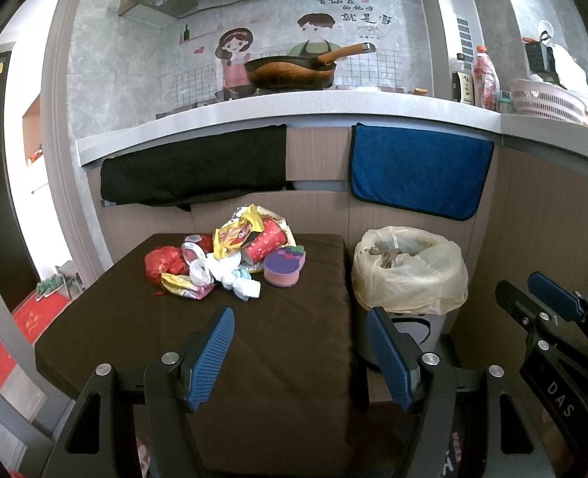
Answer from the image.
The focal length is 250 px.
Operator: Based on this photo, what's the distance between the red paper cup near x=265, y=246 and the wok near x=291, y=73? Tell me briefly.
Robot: Approximately 0.524 m.
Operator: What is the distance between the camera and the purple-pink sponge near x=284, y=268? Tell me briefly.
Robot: That's 0.432 m.
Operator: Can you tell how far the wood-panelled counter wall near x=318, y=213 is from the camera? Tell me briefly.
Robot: Approximately 0.605 m.
